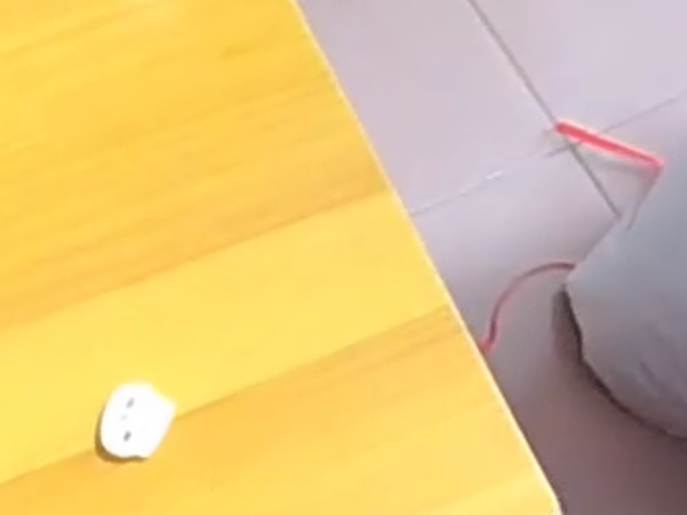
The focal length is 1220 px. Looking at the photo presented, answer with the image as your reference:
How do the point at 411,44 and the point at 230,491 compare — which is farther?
the point at 411,44

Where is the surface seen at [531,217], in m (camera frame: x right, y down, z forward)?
(0.143, -0.031, 0.941)

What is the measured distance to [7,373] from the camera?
0.384 metres

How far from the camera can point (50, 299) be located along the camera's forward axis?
39.5cm

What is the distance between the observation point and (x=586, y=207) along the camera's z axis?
944 mm

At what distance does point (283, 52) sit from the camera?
43.4 centimetres

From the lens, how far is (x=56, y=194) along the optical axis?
0.413 m

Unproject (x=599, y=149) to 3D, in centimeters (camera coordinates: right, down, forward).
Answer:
(21.1, -8.9, 102.0)

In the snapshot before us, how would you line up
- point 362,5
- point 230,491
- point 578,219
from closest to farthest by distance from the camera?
point 230,491, point 578,219, point 362,5

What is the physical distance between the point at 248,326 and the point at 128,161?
0.075 metres

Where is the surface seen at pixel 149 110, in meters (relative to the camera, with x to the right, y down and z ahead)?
(-0.068, -0.052, 0.428)

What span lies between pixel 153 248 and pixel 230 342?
4.3cm

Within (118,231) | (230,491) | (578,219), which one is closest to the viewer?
(230,491)

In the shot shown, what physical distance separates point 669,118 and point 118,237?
27.85 inches

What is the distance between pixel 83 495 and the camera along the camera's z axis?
1.203 feet

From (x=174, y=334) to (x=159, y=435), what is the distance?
3.5 cm

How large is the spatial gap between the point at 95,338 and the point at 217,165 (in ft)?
0.242

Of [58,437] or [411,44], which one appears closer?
[58,437]

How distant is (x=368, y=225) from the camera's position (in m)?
0.405

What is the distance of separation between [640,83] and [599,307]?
0.822 ft

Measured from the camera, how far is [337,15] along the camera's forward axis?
41.49 inches

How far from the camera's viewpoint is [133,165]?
419 mm

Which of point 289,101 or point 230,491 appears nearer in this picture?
point 230,491
